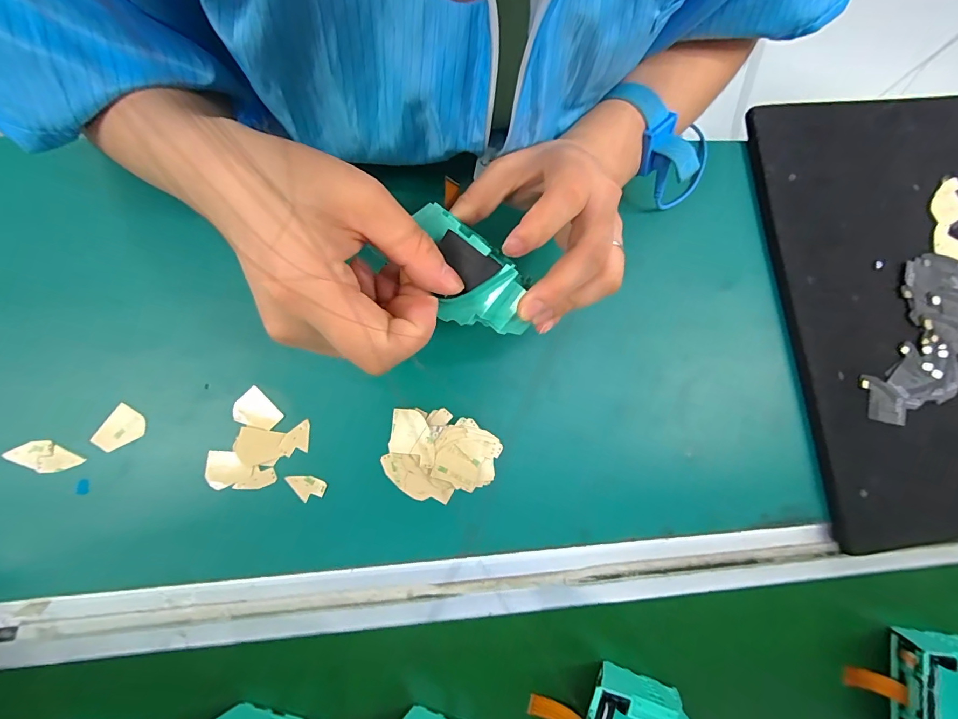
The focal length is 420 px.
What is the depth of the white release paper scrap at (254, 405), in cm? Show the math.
Opposite edges: (240, 396), (271, 429)
Actual span ≈ 3.0 cm
Span in the image = √((271 − 240)² + (429 − 396)²) = 45 px
Distance = focal length × actual span ÷ span in the image = 420 × 3.0 ÷ 45 = 28.0 cm
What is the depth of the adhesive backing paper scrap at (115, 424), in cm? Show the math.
Opposite edges: (138, 411), (104, 451)
Actual span ≈ 3.4 cm
Span in the image = √((138 − 104)² + (451 − 411)²) = 52 px
Distance = focal length × actual span ÷ span in the image = 420 × 3.4 ÷ 52 = 27.5 cm
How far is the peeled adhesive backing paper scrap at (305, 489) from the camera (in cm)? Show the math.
Opposite edges: (287, 484), (327, 484)
Actual span ≈ 2.6 cm
Span in the image = 327 − 287 = 40 px
Distance = focal length × actual span ÷ span in the image = 420 × 2.6 ÷ 40 = 27.3 cm
